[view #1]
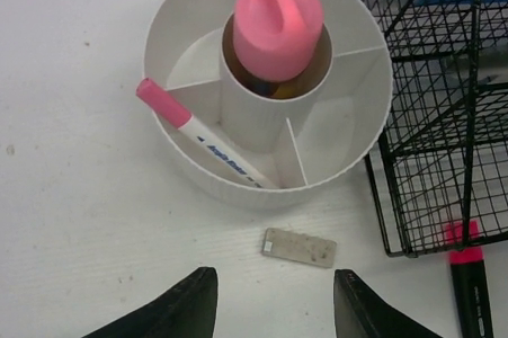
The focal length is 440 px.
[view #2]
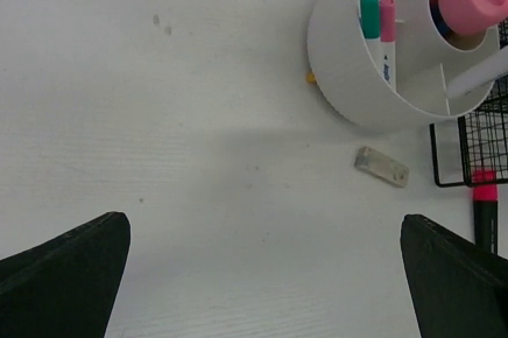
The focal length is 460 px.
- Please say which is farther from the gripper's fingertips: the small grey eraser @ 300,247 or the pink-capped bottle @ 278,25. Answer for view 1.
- The small grey eraser
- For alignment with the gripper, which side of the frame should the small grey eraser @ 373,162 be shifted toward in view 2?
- Left
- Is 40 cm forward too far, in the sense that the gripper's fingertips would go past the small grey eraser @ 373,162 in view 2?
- Yes
